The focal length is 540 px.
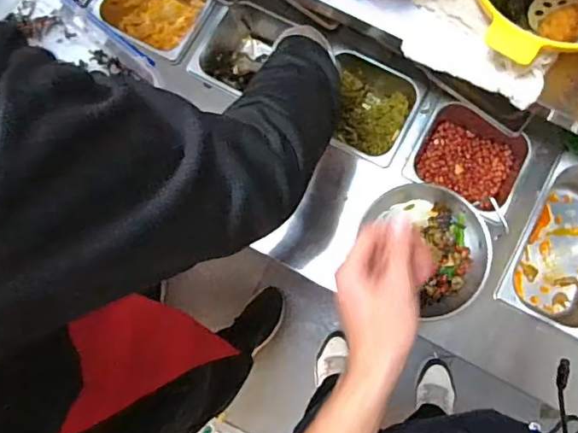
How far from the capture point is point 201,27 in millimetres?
889

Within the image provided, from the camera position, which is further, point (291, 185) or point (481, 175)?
point (481, 175)

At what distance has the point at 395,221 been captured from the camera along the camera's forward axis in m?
0.45

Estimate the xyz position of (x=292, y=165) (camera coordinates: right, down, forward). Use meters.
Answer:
(0.003, -0.043, 0.453)

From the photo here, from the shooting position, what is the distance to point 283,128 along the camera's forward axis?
45.7cm

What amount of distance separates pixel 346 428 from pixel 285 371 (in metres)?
1.12

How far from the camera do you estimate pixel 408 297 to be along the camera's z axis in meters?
0.45

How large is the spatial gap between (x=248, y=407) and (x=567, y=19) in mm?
1293

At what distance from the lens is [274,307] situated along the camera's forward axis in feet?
5.02

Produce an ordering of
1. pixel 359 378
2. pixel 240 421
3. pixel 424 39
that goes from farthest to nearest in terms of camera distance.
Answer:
pixel 240 421
pixel 424 39
pixel 359 378

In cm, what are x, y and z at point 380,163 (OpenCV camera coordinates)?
(14.2, -8.2, 82.5)

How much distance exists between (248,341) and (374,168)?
84.9cm

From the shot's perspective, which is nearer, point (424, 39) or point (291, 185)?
point (291, 185)

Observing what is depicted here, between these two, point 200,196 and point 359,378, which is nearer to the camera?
point 200,196

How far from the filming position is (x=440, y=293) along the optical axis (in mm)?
748

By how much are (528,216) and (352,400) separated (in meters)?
0.48

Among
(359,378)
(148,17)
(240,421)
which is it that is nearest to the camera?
(359,378)

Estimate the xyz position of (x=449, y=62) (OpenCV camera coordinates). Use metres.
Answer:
(0.192, -0.184, 0.629)

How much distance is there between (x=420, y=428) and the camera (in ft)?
1.87

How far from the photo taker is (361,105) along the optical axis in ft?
2.97

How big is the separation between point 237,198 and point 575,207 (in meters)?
0.70

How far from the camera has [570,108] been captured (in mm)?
598

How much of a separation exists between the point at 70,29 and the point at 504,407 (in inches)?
50.50
